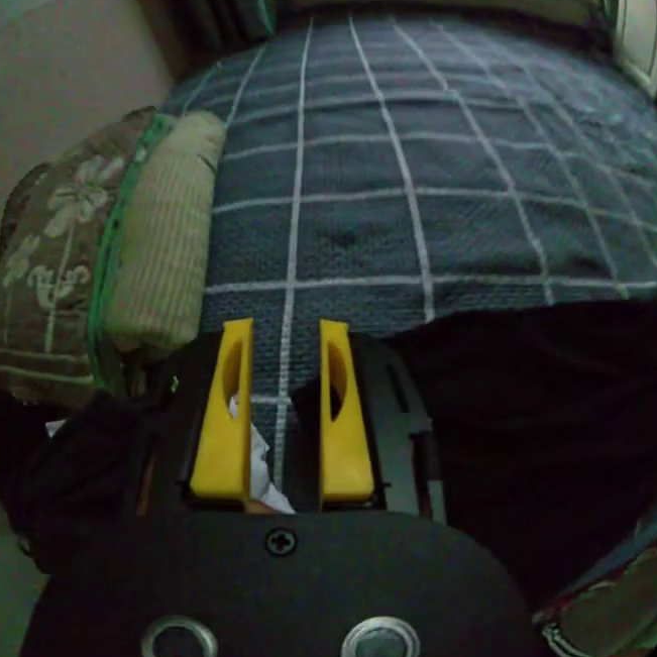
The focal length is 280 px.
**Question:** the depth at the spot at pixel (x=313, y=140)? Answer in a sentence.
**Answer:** From where the picture was taken, the spot at pixel (x=313, y=140) is about 526 millimetres away.

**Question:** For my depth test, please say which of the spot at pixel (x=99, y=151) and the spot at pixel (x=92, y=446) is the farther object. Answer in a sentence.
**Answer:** When the spot at pixel (x=99, y=151) and the spot at pixel (x=92, y=446) are compared by camera distance, the farther is the spot at pixel (x=99, y=151).

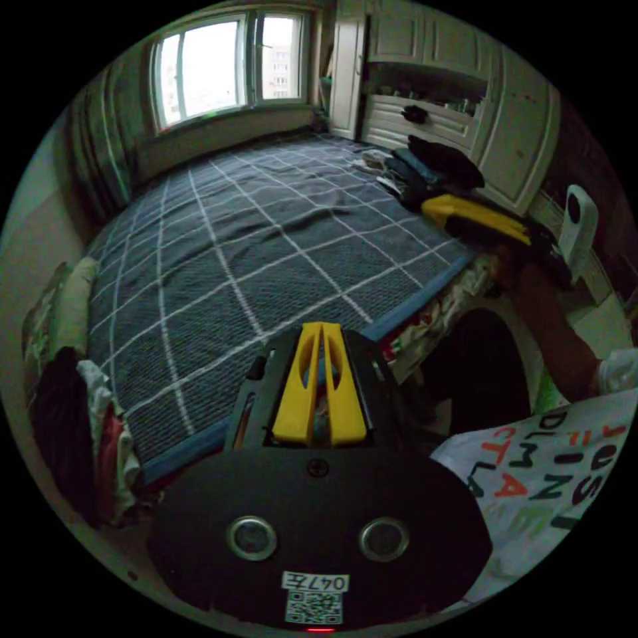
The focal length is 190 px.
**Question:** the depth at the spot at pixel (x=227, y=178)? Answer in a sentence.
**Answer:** From where the picture was taken, the spot at pixel (x=227, y=178) is about 790 millimetres away.

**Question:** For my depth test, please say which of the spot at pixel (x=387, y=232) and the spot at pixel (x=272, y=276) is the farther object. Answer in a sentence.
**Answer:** When the spot at pixel (x=387, y=232) and the spot at pixel (x=272, y=276) are compared by camera distance, the farther is the spot at pixel (x=387, y=232).

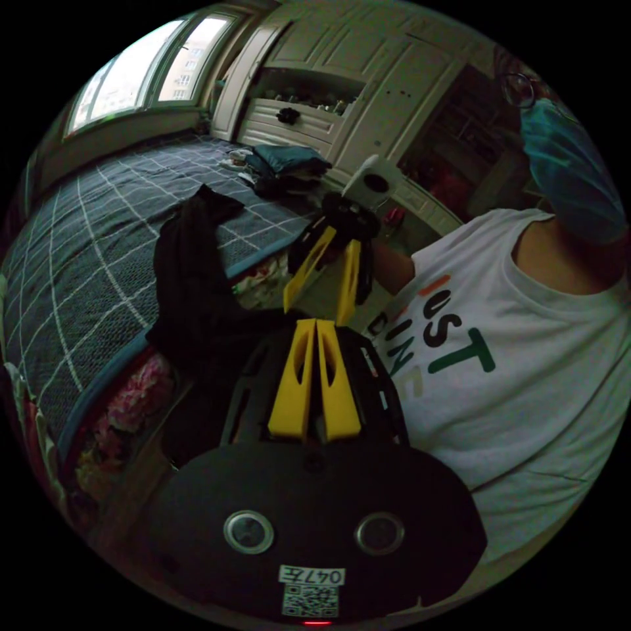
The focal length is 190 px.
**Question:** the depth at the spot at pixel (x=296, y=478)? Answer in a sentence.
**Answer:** From where the picture was taken, the spot at pixel (x=296, y=478) is about 42 millimetres away.

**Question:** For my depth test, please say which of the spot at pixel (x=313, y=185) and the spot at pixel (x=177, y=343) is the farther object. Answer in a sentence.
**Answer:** When the spot at pixel (x=313, y=185) and the spot at pixel (x=177, y=343) are compared by camera distance, the farther is the spot at pixel (x=313, y=185).

